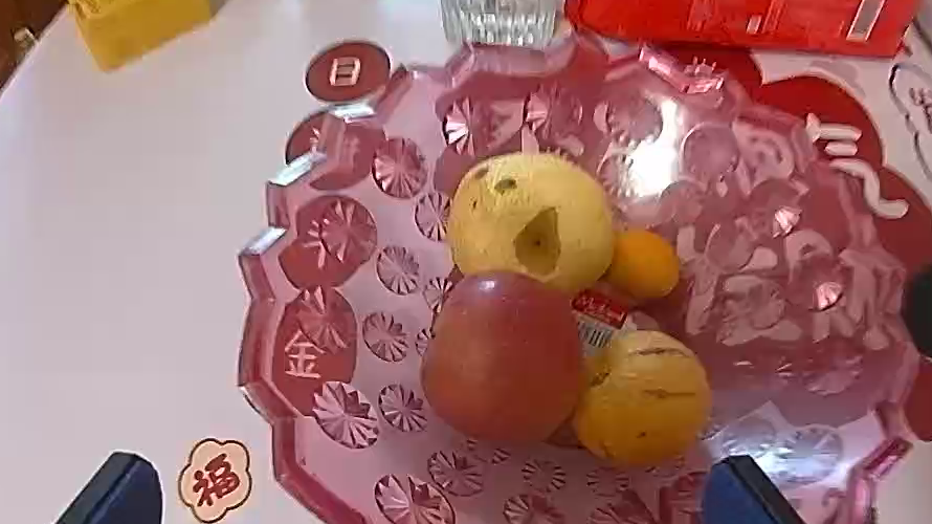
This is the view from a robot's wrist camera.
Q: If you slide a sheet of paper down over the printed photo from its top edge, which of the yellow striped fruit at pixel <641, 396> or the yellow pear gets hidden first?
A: the yellow pear
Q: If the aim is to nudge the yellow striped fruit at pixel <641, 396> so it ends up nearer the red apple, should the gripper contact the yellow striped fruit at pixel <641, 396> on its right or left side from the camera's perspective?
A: right
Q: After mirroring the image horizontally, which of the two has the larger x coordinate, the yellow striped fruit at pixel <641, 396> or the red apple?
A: the red apple
